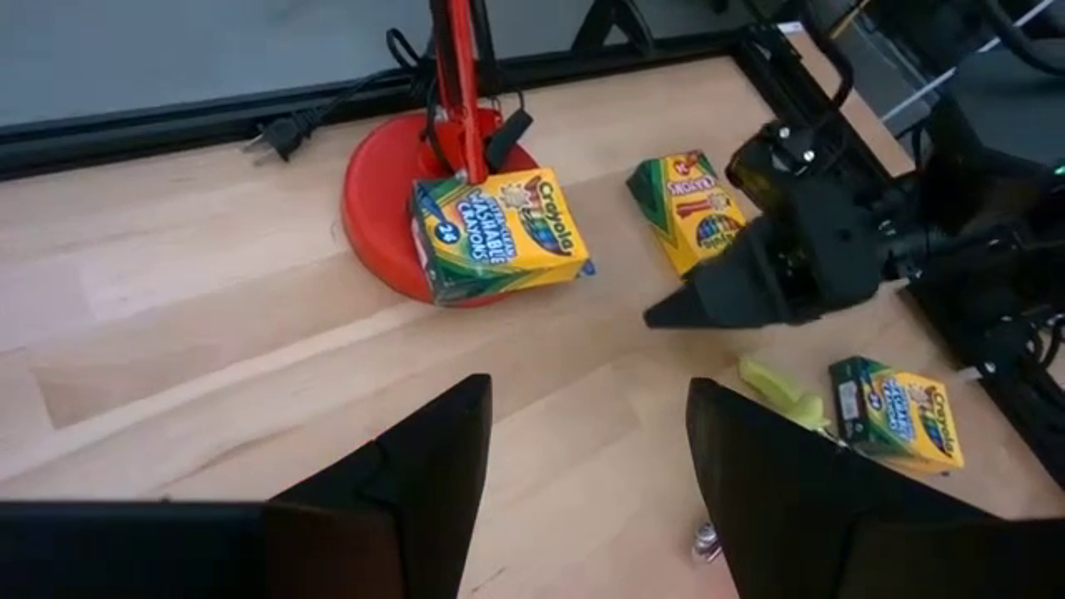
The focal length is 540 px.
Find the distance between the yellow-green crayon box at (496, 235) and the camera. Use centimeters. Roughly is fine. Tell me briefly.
Depth: 33cm.
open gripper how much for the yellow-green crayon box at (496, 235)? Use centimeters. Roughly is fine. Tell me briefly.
10cm
